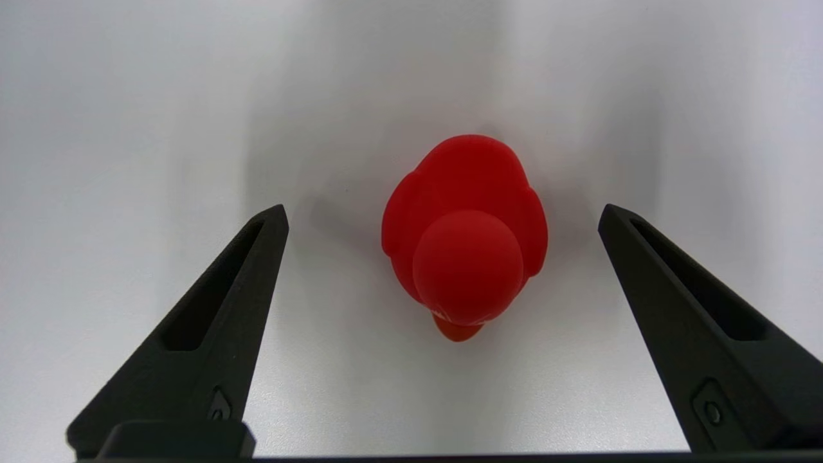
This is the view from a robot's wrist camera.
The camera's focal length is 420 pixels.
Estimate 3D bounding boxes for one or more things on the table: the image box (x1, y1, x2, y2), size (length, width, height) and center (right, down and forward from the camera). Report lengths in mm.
1. red rubber duck: [382, 134, 548, 341]; [45, 42, 36]; [15, -1, 117] mm

